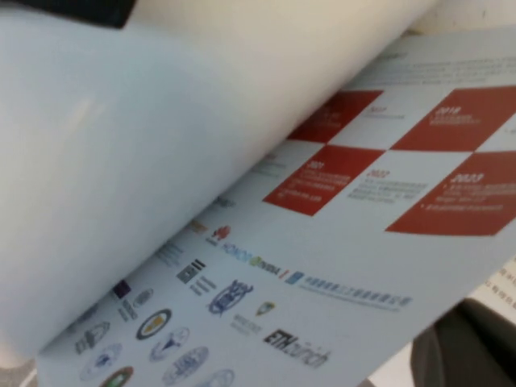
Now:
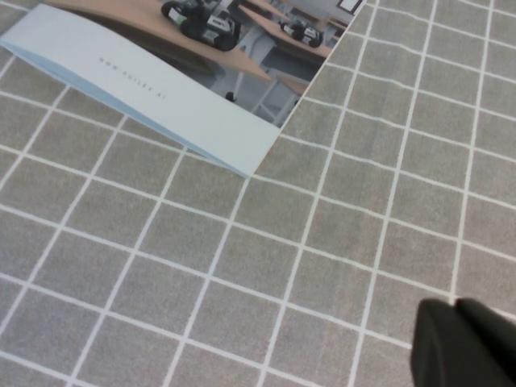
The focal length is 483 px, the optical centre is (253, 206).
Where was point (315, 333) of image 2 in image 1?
out of view
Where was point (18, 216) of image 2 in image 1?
out of view
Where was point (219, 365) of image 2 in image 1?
out of view
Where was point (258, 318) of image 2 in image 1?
out of view
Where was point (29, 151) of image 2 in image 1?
out of view
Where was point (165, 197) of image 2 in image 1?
out of view
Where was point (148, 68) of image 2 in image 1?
out of view
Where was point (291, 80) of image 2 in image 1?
out of view
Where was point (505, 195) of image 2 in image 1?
out of view
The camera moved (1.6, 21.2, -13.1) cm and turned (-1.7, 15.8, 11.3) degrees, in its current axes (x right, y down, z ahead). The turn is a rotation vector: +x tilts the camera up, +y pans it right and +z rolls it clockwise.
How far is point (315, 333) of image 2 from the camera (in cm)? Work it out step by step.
Match in image 1: out of view, so can't triangulate
Depth by eye ~ 28.4 cm
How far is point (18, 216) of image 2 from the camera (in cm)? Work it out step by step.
Match in image 1: out of view, so can't triangulate
Depth by eye ~ 30.4 cm
